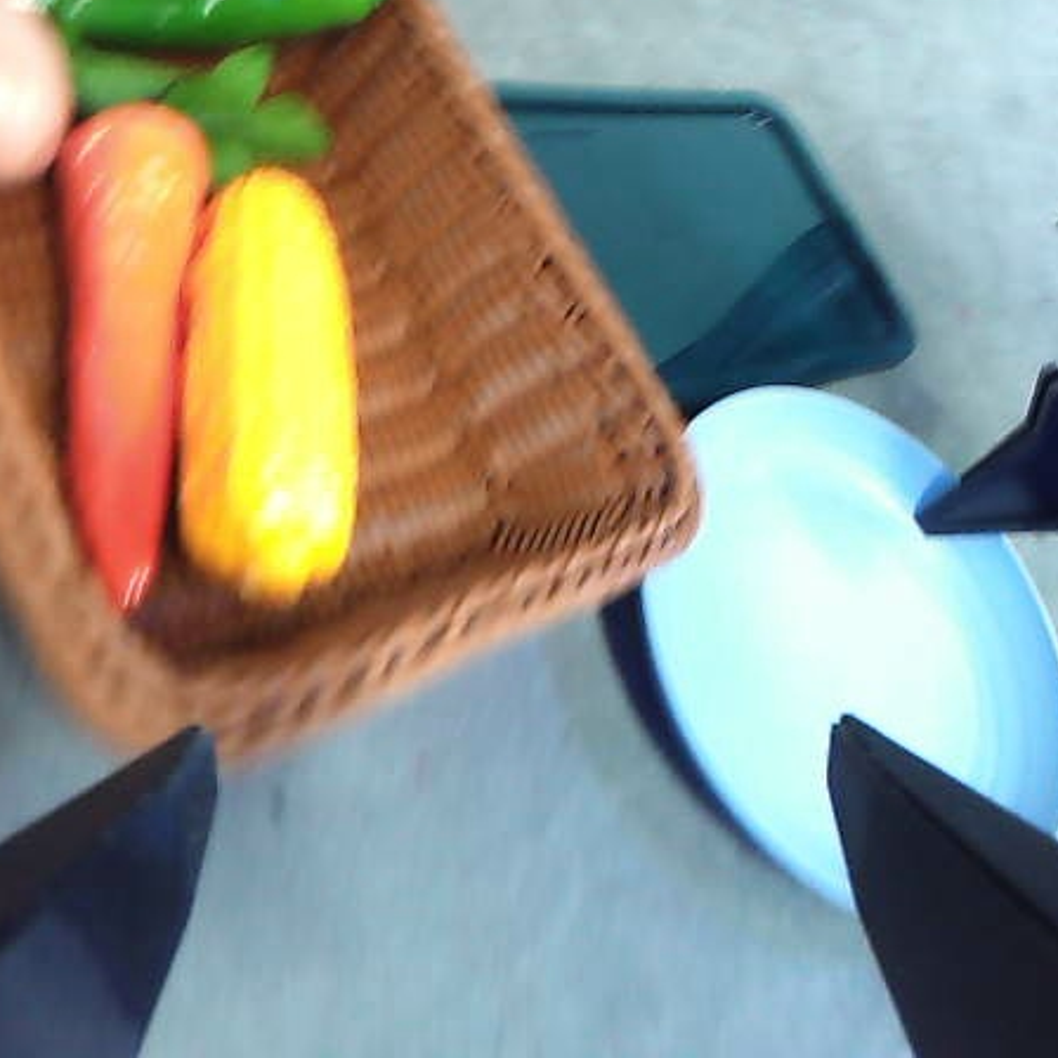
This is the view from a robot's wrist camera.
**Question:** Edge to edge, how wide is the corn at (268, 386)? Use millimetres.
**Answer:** 46

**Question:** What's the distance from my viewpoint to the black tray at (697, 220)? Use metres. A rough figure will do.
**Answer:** 0.51

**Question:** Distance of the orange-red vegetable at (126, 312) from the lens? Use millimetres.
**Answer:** 289

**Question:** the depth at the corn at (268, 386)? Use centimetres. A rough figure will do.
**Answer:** 28

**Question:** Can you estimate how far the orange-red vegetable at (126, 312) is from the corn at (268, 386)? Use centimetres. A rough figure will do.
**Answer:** 5

